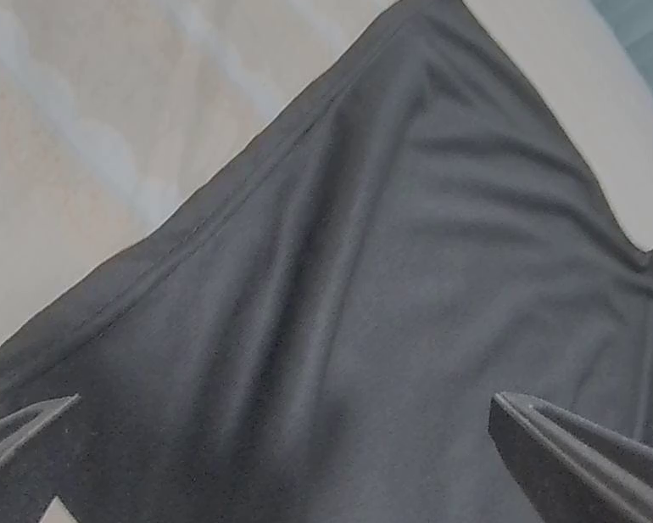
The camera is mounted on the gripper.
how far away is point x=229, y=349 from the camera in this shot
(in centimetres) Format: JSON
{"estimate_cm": 14.0}
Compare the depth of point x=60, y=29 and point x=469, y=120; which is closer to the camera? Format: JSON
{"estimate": "point x=60, y=29"}
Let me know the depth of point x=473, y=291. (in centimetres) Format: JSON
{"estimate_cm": 22.8}
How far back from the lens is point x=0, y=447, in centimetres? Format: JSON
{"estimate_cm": 6.7}
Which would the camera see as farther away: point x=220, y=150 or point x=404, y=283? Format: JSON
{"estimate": "point x=404, y=283"}
